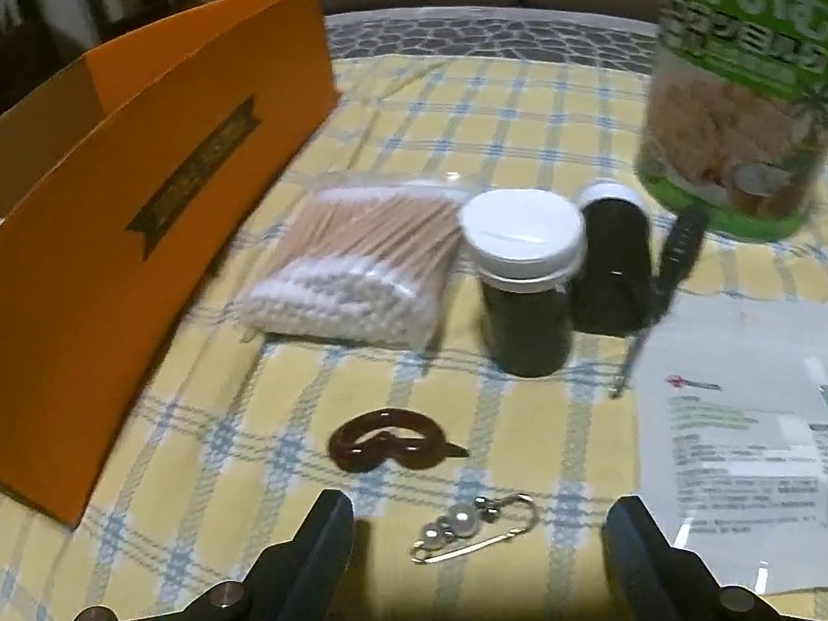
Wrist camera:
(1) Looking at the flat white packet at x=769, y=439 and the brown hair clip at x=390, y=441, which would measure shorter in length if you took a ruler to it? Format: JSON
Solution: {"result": "brown hair clip"}
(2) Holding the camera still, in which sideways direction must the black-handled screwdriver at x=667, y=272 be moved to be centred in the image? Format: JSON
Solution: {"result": "left"}
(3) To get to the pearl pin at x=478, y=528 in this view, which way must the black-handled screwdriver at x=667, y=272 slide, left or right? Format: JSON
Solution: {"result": "left"}
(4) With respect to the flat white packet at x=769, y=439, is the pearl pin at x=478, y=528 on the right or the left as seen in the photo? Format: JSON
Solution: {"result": "left"}
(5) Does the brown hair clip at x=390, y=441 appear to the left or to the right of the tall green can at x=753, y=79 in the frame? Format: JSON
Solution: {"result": "left"}
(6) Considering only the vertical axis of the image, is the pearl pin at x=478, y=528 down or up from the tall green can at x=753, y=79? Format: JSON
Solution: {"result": "down"}
